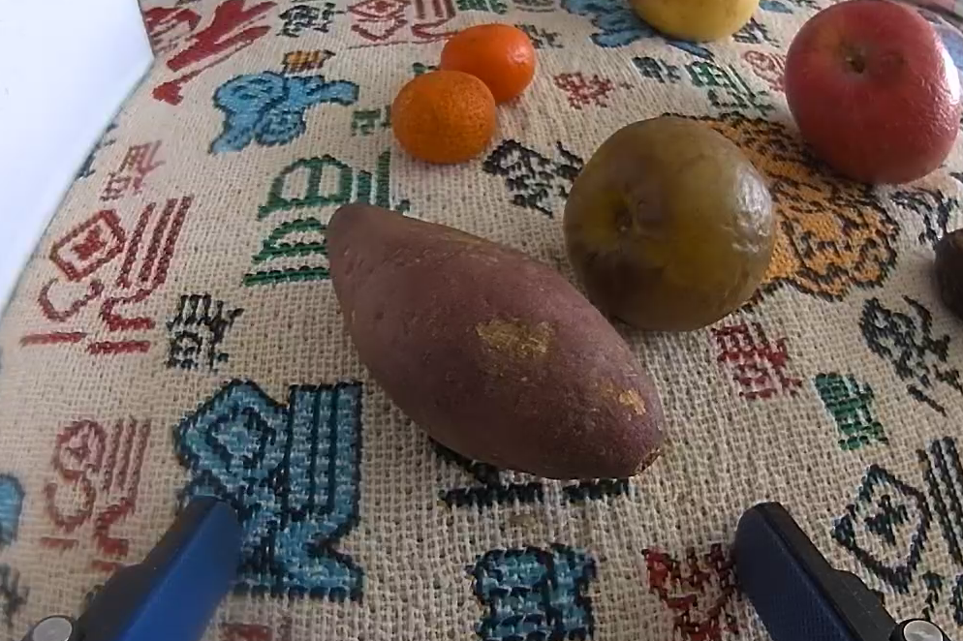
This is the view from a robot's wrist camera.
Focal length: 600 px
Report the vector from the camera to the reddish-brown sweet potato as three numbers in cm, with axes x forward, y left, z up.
(9.6, 0.0, -0.1)

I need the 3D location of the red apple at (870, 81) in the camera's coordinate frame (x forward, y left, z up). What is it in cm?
(14.7, -12.2, 8.0)

